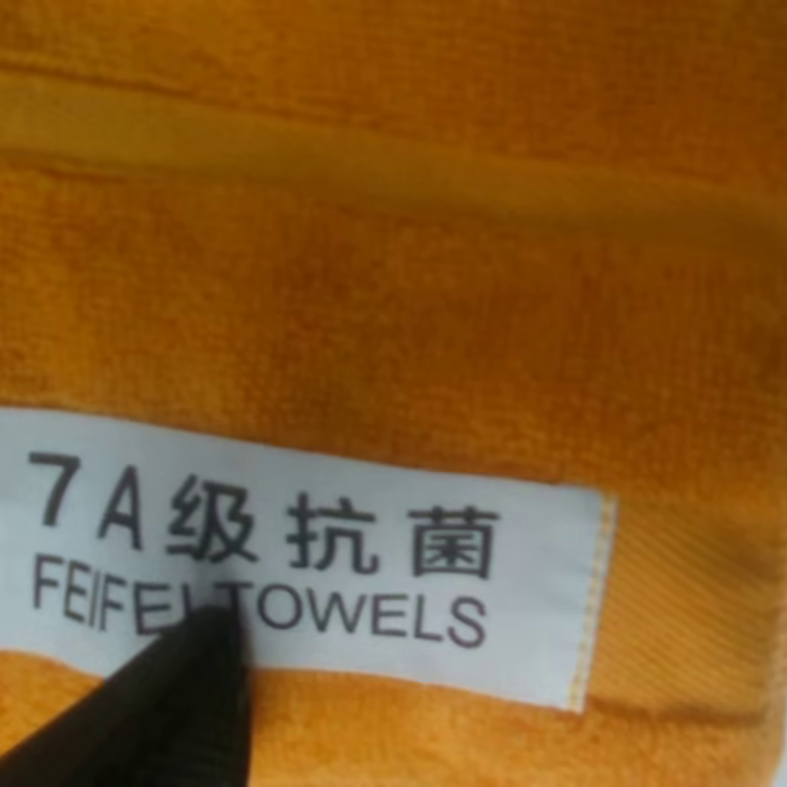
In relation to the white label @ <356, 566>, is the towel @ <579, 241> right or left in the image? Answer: right
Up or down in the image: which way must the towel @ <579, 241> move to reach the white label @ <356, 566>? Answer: down
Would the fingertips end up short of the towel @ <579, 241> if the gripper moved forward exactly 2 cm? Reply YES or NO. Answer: NO
